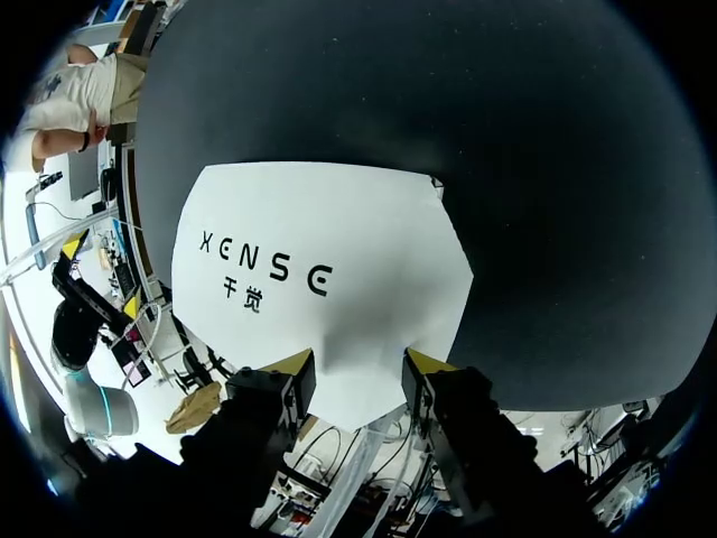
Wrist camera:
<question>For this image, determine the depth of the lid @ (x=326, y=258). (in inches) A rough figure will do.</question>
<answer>Looks like 5in.</answer>
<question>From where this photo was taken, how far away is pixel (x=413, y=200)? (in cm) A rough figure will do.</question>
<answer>It's 11cm away.</answer>
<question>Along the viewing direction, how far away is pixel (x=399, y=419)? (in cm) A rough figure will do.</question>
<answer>Looks like 104cm.</answer>
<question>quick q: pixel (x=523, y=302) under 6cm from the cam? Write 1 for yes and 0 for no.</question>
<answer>0</answer>
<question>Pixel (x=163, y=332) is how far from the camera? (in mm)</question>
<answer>Somewhere near 2402mm.</answer>
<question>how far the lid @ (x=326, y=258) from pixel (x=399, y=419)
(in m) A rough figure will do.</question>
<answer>Just about 1.23m.</answer>
